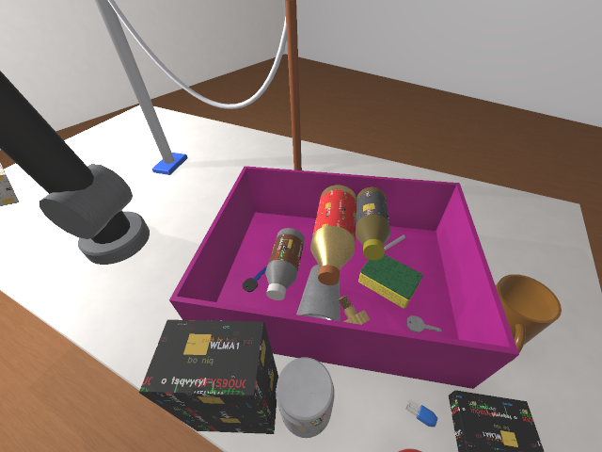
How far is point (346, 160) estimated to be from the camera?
2.566ft

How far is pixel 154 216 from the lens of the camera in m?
0.65

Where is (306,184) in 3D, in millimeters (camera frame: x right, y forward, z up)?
(10, 558, 82)

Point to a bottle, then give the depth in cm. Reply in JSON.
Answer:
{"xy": [284, 262], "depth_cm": 47.2}

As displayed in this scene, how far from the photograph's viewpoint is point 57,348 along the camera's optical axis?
1124mm

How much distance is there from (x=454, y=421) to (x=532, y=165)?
85.16 inches

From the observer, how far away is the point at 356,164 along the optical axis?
0.77 m

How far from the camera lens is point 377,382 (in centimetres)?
39.2

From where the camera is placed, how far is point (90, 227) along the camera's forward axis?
0.48 meters

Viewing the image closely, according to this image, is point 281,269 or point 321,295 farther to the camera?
point 281,269

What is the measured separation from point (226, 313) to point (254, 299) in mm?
133

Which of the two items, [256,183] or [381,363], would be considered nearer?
[381,363]

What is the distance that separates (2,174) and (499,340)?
0.94m

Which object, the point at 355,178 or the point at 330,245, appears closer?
the point at 330,245

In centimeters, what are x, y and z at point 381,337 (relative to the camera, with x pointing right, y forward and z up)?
(9.2, 32.5, -12.7)

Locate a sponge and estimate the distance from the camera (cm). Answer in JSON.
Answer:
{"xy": [390, 280], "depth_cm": 46.3}

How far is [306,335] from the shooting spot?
0.36 m

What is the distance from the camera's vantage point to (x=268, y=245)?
1.869 ft

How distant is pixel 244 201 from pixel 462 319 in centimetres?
42.3

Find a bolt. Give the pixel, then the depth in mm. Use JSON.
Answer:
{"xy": [352, 313], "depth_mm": 407}
